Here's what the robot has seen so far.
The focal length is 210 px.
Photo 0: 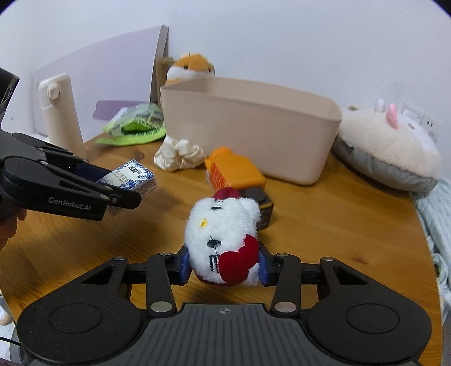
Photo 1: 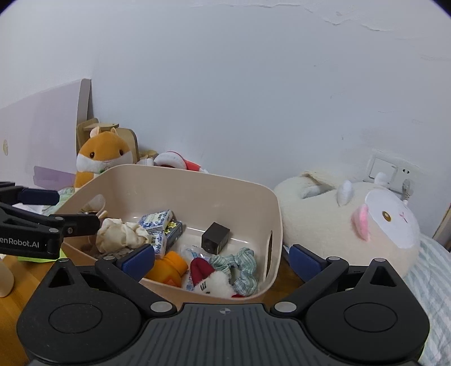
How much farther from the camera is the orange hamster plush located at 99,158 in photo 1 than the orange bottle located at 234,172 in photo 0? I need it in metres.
0.091 m.
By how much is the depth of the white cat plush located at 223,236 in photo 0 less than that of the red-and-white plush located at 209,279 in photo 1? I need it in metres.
0.138 m.
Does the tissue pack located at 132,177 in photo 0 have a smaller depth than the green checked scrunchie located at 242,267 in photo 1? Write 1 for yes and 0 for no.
1
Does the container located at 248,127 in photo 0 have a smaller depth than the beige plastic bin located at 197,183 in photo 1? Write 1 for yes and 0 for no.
1
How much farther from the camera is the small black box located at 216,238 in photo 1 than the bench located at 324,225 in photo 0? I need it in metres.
0.085 m.
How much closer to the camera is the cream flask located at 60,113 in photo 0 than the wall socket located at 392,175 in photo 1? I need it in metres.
0.159 m.
